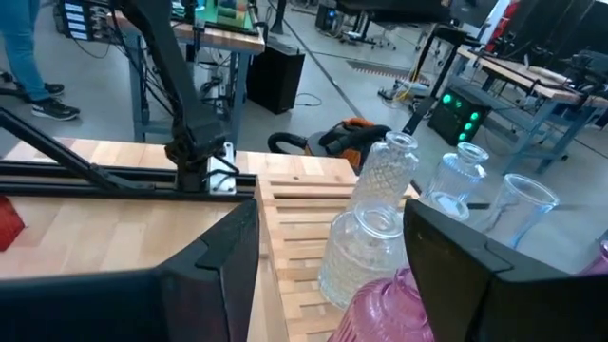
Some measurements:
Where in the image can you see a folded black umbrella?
Can't see any folded black umbrella
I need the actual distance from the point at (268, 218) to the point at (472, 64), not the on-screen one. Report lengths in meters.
3.645 meters
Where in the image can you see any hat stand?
No hat stand visible
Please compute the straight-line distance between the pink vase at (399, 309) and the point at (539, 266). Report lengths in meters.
0.144 meters
